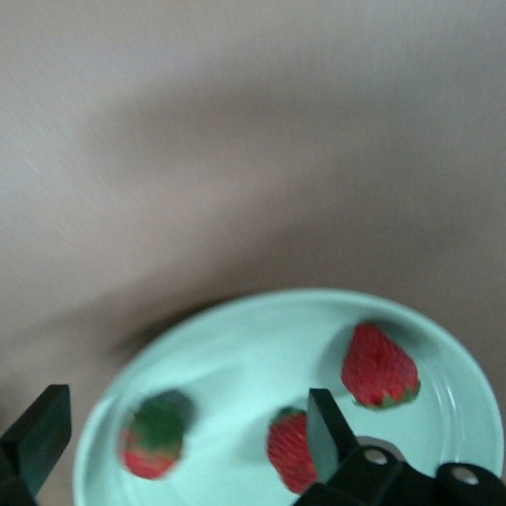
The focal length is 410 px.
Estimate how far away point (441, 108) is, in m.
0.170
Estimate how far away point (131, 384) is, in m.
0.184
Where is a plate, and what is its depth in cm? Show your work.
Position in the image: (245, 352)
Opposite edges: (85, 426), (481, 371)
Apparent size = √((481 − 85)² + (426 − 371)²) = 400 px
Actual size ≈ 18.4 cm
Depth = focal length × actual size / apparent size = 410 × 18.4 / 400 = 18.9 cm
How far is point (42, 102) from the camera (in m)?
0.161
